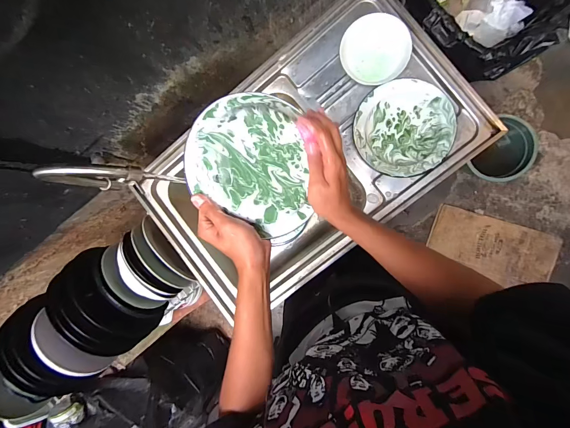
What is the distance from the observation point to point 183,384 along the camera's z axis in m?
1.220

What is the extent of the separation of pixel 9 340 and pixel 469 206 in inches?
65.43

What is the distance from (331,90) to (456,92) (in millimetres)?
278

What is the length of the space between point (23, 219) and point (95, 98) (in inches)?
15.48

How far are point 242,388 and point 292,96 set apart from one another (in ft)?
2.077

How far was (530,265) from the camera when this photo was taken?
136.1 cm

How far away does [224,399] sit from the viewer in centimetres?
41.8

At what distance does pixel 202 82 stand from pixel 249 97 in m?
0.350

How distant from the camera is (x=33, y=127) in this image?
534 mm

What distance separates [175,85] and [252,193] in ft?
1.358

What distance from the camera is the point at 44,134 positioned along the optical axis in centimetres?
56.2

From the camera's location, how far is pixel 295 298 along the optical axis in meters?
0.748

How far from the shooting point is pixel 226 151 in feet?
1.370

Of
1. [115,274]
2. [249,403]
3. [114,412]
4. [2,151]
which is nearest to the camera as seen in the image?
[249,403]

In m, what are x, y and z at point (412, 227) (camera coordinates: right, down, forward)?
(0.587, 0.062, 1.424)

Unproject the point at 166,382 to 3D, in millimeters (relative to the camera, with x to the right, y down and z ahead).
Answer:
(-446, 630, 1164)

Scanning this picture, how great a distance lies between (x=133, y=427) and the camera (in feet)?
3.445

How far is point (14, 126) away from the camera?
1.664 ft

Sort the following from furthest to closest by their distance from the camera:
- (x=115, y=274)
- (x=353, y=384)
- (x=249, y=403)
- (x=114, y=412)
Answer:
1. (x=114, y=412)
2. (x=115, y=274)
3. (x=249, y=403)
4. (x=353, y=384)

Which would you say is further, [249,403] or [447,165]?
[447,165]

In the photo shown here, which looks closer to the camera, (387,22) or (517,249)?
(387,22)

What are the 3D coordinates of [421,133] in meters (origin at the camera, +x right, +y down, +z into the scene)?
(0.311, -0.182, 0.706)

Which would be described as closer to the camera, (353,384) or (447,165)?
(353,384)
